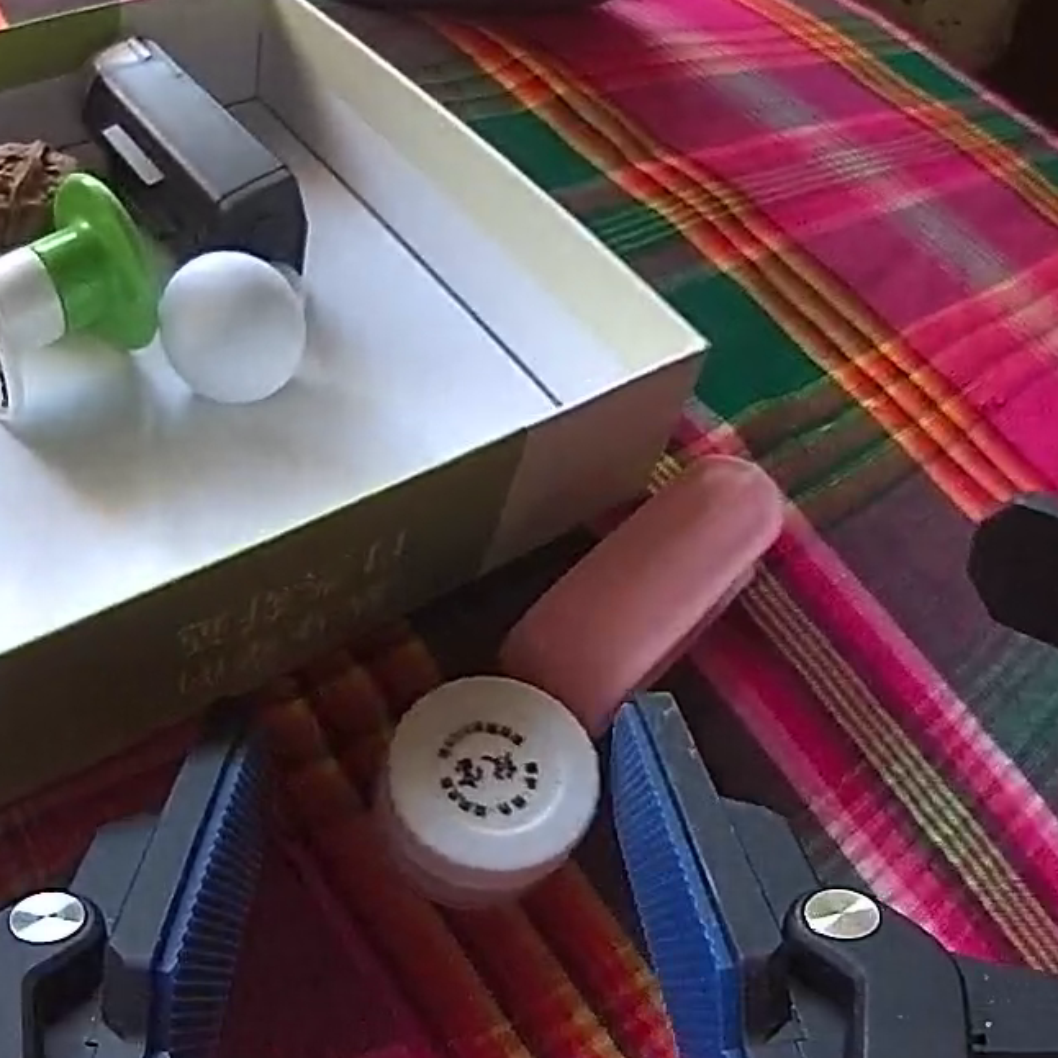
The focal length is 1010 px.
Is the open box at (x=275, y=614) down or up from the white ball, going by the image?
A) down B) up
A
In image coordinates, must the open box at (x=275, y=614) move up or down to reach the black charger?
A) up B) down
A
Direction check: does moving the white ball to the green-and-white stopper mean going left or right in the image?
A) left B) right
A
